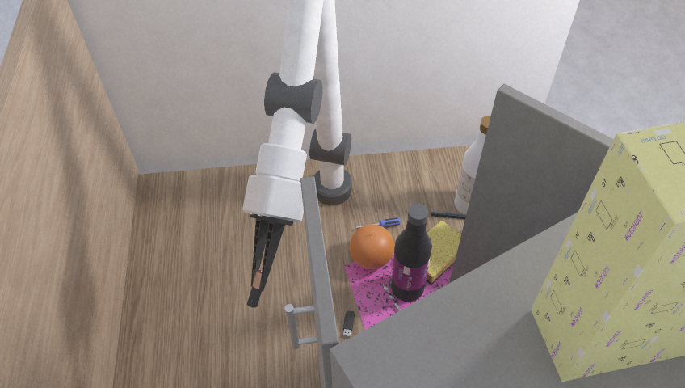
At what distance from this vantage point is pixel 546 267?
0.55m

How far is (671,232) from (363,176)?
978 mm

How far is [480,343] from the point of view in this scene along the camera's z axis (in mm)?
504

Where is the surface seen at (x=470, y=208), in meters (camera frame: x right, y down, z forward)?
(0.174, 0.020, 0.853)

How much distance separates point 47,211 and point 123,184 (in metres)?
0.36

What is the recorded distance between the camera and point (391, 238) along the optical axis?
44.34 inches

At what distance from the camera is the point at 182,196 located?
4.149 feet

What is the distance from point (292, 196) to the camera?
81.2 centimetres

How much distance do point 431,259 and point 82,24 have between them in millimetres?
715

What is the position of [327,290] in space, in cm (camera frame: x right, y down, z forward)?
(-1.3, 8.2, 53.5)

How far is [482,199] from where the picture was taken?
822 mm

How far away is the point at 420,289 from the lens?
1.09 metres

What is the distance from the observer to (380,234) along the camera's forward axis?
1.11m

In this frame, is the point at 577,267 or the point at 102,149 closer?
the point at 577,267

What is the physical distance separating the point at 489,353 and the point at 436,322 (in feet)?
0.16

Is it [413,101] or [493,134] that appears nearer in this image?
[493,134]

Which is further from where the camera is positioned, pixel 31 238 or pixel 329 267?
pixel 329 267

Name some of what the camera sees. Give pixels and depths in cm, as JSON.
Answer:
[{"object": "plug", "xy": [348, 323], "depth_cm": 108.1}, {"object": "screwdriver", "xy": [387, 222], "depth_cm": 120.1}]
